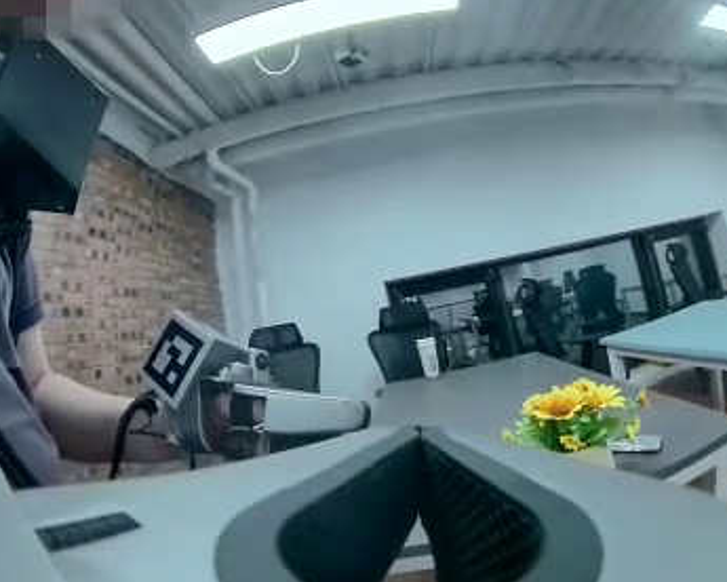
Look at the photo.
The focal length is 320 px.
What's the camera's distance to point x=706, y=150? (Unit: m) Answer in JSON.
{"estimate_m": 1.94}

how far is it point x=293, y=214 to point x=268, y=148
(Unit: m) Answer in JSON.
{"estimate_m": 0.59}

I'm wondering how far point x=388, y=285 is from point x=312, y=266. (Unit: m) Answer in JSON.
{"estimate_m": 0.59}

Measure how far point x=302, y=199 and point x=435, y=249 are from each other. (Unit: m) Answer in JSON.
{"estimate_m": 1.13}

